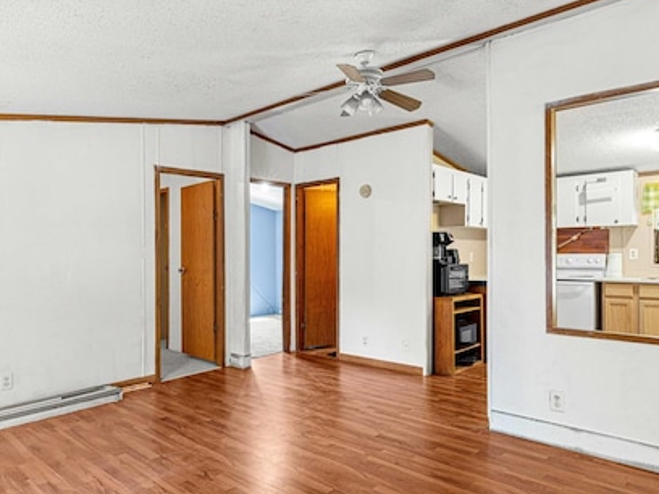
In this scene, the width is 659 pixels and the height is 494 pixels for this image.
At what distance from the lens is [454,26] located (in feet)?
10.2

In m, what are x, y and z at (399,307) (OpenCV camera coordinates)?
(0.71, 0.62, 5.19)

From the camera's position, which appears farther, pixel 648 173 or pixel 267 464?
pixel 648 173

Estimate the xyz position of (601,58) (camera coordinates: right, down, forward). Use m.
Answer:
(1.55, -1.08, 3.00)

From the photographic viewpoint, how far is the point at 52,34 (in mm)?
2638

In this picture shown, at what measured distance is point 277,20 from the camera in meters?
2.79

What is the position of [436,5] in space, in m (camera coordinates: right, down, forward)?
(0.58, -1.32, 2.79)

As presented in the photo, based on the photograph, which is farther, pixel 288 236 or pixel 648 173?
pixel 288 236

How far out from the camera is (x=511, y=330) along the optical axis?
332 cm

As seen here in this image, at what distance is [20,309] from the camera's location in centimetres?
383

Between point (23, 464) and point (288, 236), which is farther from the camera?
point (288, 236)

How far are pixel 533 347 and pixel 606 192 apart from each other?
1.23 m

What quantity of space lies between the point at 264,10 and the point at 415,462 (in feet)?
8.65

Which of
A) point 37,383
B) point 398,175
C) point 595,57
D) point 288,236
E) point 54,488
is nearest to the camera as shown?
point 54,488

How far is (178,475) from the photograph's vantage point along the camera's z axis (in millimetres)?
2656

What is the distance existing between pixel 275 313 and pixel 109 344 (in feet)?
18.6

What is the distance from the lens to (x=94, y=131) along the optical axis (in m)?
4.27

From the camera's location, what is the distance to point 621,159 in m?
3.50

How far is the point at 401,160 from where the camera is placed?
5.26 m

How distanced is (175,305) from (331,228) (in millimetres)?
2199

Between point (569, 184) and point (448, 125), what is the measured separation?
2161 millimetres

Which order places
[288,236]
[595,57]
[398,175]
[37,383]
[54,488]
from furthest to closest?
[288,236]
[398,175]
[37,383]
[595,57]
[54,488]

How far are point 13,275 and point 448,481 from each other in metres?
3.48
